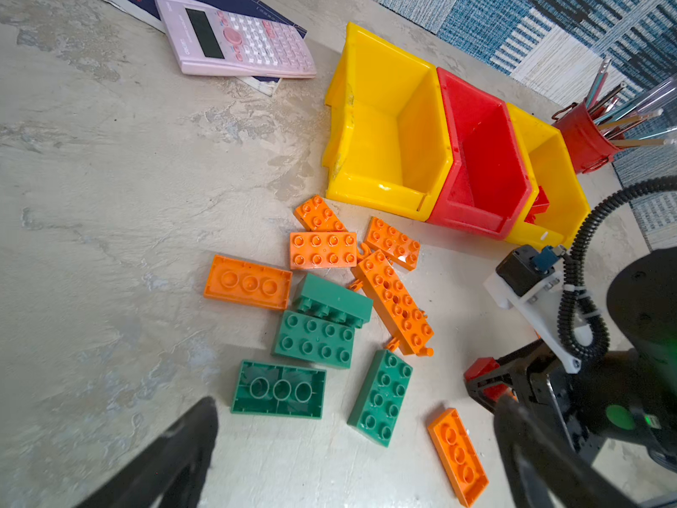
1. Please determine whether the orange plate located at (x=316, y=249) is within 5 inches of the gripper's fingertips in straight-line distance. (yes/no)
No.
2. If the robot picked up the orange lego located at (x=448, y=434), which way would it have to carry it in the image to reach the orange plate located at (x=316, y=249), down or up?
Up.
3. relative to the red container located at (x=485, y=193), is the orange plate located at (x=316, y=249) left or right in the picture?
Left.
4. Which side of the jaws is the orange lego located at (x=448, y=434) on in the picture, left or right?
Right.
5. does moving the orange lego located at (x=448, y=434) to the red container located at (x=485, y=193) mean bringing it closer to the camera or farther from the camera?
Farther.
